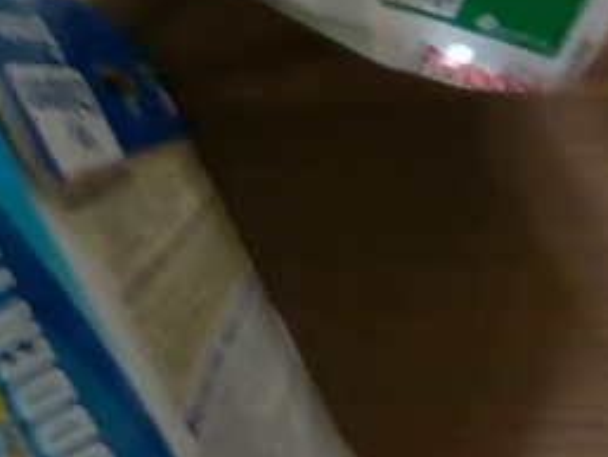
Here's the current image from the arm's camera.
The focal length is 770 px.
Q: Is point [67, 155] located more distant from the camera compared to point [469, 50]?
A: no
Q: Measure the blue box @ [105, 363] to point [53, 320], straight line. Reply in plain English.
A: Best guess: 0.8 centimetres.
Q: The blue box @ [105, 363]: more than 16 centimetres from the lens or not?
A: no
